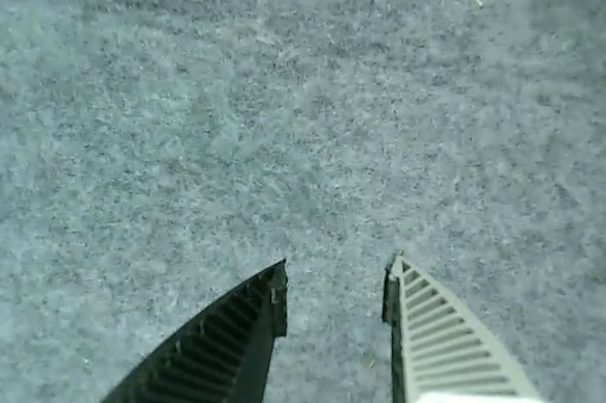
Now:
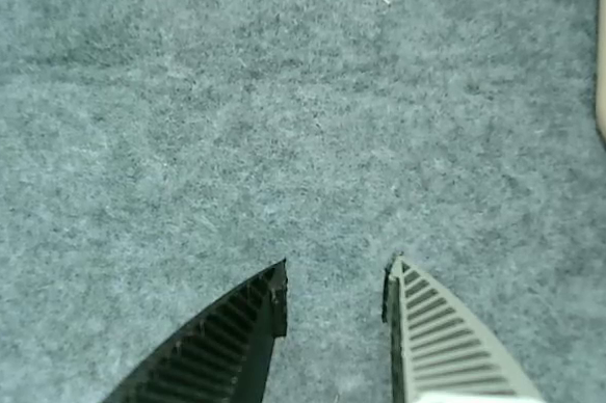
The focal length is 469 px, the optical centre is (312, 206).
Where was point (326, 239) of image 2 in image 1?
[385, 219]
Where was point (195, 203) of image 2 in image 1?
[267, 166]
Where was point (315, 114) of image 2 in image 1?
[393, 100]
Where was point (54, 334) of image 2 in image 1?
[116, 269]
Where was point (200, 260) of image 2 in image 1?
[263, 221]
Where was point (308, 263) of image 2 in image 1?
[364, 238]
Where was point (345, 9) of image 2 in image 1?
[438, 4]
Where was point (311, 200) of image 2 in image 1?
[376, 181]
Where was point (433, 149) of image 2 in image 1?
[497, 150]
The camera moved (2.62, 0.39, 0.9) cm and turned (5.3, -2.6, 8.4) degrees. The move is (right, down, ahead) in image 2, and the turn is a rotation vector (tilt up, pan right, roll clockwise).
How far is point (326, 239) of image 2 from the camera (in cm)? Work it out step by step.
Same point in image 1: (385, 219)
Lens distortion: small
Corrected for the turn = (385, 219) rotated by (-5.3, 2.6, -8.4) degrees = (412, 250)
Shift in x = 412 - 326 = 86 px
Pixels from centre = 412 - 312 = 100 px
Depth = (focal length * move right - pixels from centre * move ahead) / shift = (469 * 2.62 - 100 * 0.9) / 86 = (1228.78 - 90) / 86 = 1138.78 / 86 = 13.2 cm
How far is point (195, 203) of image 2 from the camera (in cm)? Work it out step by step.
Same point in image 1: (267, 166)
Lens distortion: small
Corrected for the turn = (267, 166) rotated by (-5.3, 2.6, -8.4) degrees = (286, 215)
Shift in x = 286 - 195 = 91 px
Pixels from centre = 286 - 312 = -26 px
Depth = (focal length * move right - pixels from centre * move ahead) / shift = (469 * 2.62 - (-26) * 0.9) / 91 = (1228.78 - (-23.4)) / 91 = 1252.18 / 91 = 13.8 cm
